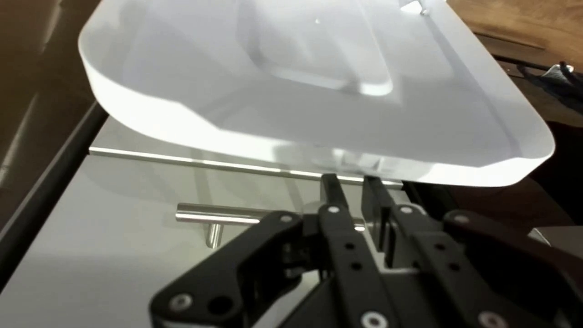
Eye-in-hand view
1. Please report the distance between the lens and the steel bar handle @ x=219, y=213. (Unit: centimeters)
20.8 centimeters
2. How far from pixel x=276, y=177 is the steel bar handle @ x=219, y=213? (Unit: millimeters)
104 millimeters
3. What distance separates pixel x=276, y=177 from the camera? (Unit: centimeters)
30.6 centimeters
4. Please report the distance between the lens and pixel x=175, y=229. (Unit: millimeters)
237 millimeters
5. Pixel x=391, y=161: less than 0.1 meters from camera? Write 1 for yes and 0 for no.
0
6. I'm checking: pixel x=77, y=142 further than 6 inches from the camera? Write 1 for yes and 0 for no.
1
